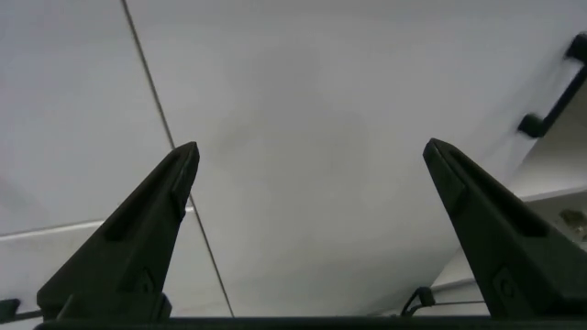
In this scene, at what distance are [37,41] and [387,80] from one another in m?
0.231

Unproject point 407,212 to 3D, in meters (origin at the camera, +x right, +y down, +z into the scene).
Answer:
(0.149, 0.056, 0.383)

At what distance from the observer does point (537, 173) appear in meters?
0.479

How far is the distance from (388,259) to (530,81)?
12.33 inches

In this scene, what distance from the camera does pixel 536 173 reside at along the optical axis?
47.9cm

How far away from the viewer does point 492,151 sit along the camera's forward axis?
333mm

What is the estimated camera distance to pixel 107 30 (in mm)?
172

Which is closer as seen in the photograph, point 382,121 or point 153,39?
point 153,39

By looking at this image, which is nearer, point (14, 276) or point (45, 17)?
point (45, 17)

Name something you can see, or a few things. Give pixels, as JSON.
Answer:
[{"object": "black handle", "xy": [569, 94]}]

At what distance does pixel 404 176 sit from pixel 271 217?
15.3cm

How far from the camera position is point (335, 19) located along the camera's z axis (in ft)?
0.637

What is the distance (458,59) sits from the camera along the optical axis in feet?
0.774

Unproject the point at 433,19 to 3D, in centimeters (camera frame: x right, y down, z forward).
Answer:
(10.0, -10.6, 20.8)

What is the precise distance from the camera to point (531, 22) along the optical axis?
0.226 meters

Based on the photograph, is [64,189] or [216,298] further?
[216,298]

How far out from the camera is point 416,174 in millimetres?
332

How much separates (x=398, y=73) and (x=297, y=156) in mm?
108
